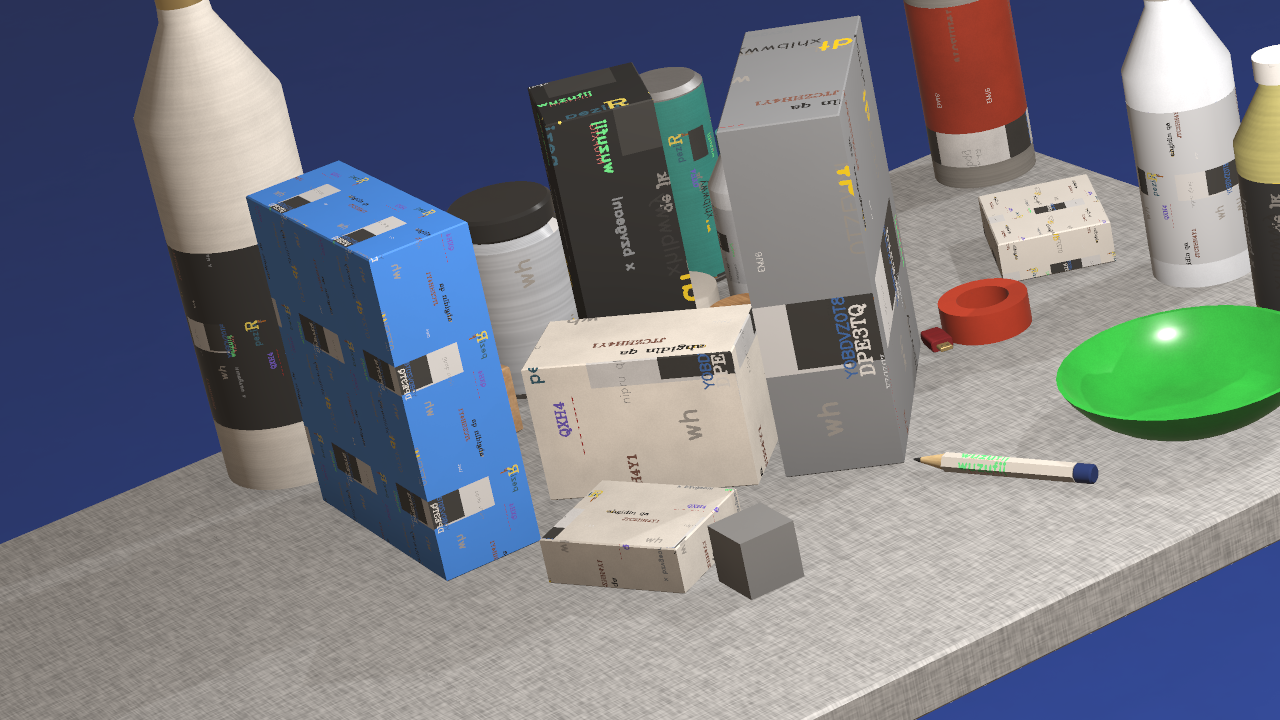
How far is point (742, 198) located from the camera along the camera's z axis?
83.39 inches

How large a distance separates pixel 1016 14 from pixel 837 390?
2770 mm

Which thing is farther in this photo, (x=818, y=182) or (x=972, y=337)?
(x=972, y=337)

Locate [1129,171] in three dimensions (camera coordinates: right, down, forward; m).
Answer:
(0.545, -0.210, 4.319)

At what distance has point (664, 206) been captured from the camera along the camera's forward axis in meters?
2.229

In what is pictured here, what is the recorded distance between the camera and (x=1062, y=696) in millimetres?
3277

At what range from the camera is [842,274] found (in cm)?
213.0

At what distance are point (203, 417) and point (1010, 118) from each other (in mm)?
1840

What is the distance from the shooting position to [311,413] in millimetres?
2243

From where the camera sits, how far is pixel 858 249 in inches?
83.56

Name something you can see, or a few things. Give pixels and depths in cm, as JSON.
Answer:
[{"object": "cube", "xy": [756, 551], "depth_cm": 205.1}]

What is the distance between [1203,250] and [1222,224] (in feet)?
0.063

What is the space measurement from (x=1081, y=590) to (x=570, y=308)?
0.465 metres

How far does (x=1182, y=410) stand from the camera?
2.156 m

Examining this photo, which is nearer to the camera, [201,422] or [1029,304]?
[1029,304]

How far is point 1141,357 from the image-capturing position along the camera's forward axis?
220.4 cm

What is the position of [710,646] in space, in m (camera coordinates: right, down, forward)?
(0.037, 0.149, 2.020)
